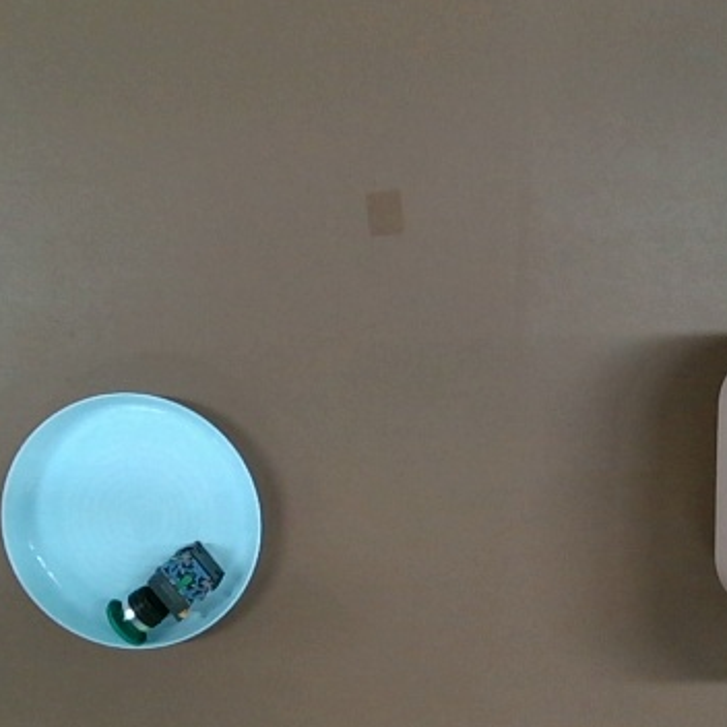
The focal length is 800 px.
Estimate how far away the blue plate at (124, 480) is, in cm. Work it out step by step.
Real size ≈ 18.7 cm
Edge pixels: (3, 521), (261, 521)
Apparent size = 261 - 3 = 258 px
Distance = focal length * real size / apparent size = 800 * 18.7 / 258 = 58.0 cm
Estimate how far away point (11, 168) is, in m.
0.556
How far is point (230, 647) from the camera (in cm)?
59.9
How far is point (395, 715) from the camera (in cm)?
60.3
